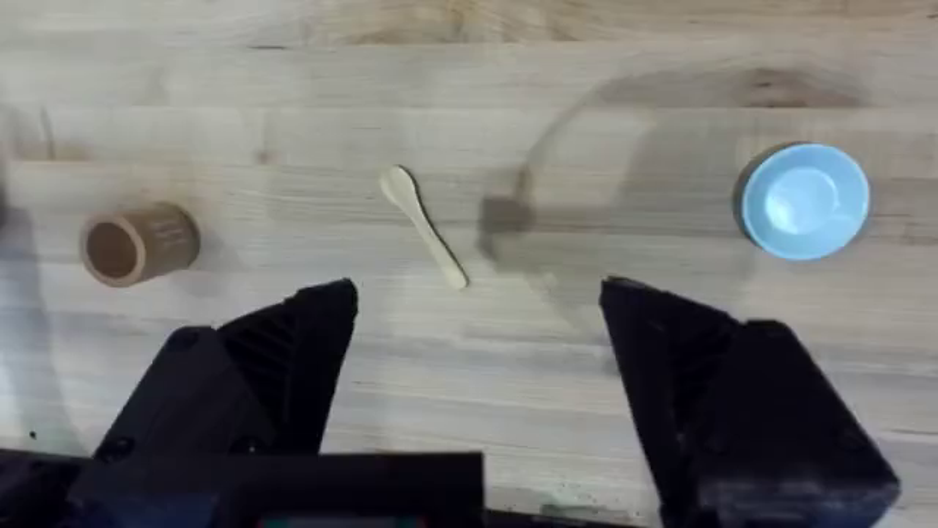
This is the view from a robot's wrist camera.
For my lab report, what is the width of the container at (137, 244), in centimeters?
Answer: roughly 5.8 centimeters
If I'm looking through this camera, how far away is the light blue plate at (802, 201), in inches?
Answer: Looks like 14.6 inches.
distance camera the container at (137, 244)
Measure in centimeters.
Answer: 40.4 centimeters.
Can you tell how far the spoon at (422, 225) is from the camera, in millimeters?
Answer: It's 419 millimeters away.
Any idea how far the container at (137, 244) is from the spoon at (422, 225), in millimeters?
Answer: Around 215 millimeters.
